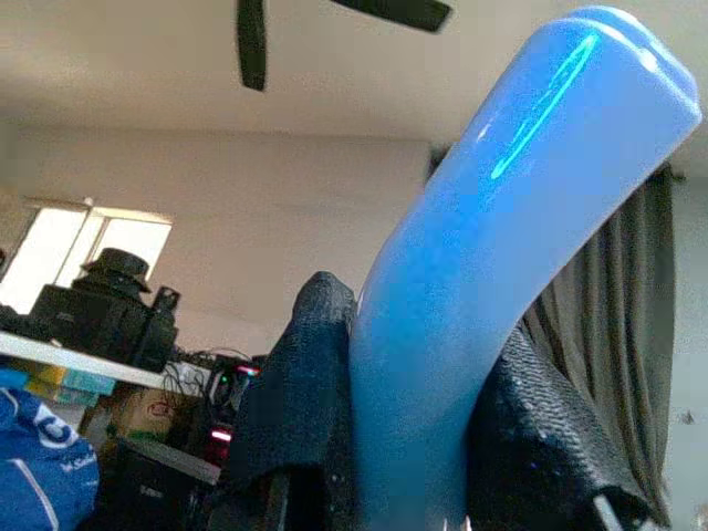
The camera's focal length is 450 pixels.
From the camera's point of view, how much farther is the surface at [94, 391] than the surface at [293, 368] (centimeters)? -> 94.0
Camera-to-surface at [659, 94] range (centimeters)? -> 5.9
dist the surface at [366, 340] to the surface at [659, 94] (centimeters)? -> 5.2
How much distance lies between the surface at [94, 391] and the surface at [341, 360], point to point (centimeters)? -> 114.0
